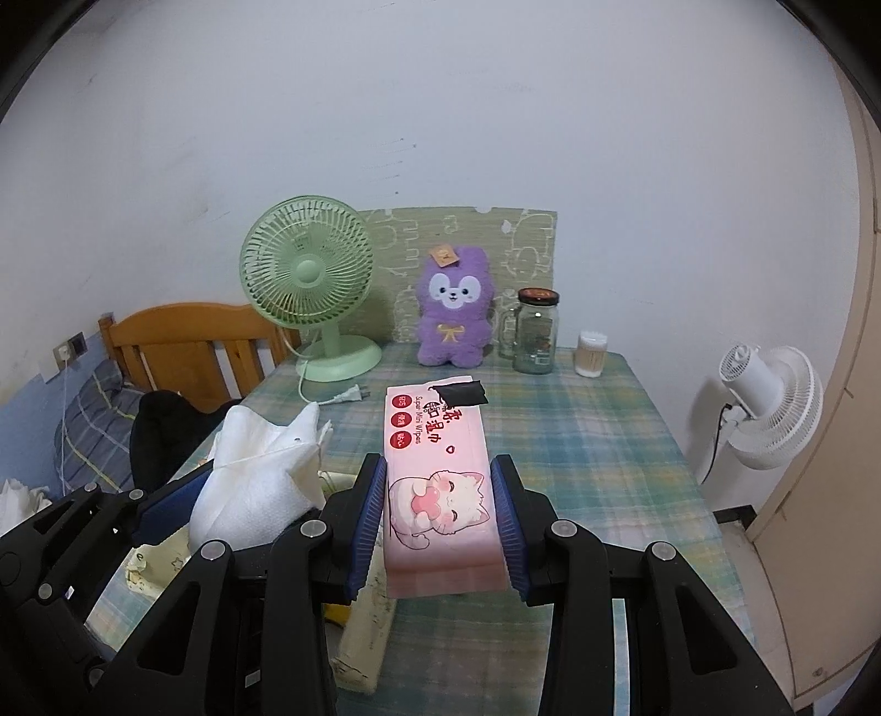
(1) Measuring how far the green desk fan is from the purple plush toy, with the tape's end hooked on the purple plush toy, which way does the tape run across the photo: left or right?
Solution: left
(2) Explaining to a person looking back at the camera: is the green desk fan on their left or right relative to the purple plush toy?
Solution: right
